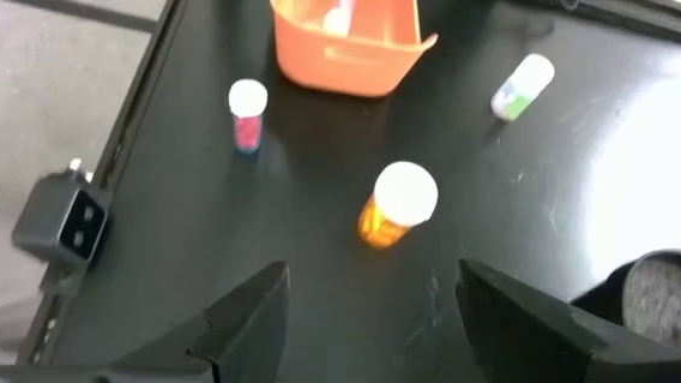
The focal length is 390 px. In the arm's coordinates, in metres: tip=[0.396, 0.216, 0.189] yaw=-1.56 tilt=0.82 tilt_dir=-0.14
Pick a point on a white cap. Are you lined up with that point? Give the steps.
White cap: pixel (407, 186)
Where the gripper would land if lowered vertically: (314, 354)
Offset right in the image ≈ 0.055 m
Offset up in the image ≈ 0.107 m
Image right, in the arm's axes = (cos(yaw), sin(yaw)) = (cos(-1.56), sin(-1.56)) = (0.011, -1.000)
Image up, in the arm's axes = (-sin(yaw), cos(yaw)) = (1.000, 0.011)
Move = offset right × image right + offset up × image up = 0.055 × (0.011, -1.000) + 0.107 × (1.000, 0.011) = (0.108, -0.054) m
Target = tip + move = (0.396, 0.216) + (0.108, -0.054) = (0.504, 0.162) m
Distance to move = √(0.108² + (-0.054)²) = 0.121 m
Lined up (within 0.02 m)? 0.121 ≥ 0.02, so no
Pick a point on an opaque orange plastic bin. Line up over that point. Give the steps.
Opaque orange plastic bin: pixel (359, 65)
Where the gripper would land if lowered vertically: (314, 354)
Offset right in the image ≈ 0.026 m
Offset up in the image ≈ 0.233 m
Image right, in the arm's axes = (cos(yaw), sin(yaw)) = (cos(-1.56), sin(-1.56)) = (0.011, -1.000)
Image up, in the arm's axes = (-sin(yaw), cos(yaw)) = (1.000, 0.011)
Move = offset right × image right + offset up × image up = 0.026 × (0.011, -1.000) + 0.233 × (1.000, 0.011) = (0.233, -0.023) m
Target = tip + move = (0.396, 0.216) + (0.233, -0.023) = (0.629, 0.193) m
Distance to move = √(0.233² + (-0.023)²) = 0.234 m
Lined up to begin with (within 0.02 m)? 0.234 ≥ 0.02, so no
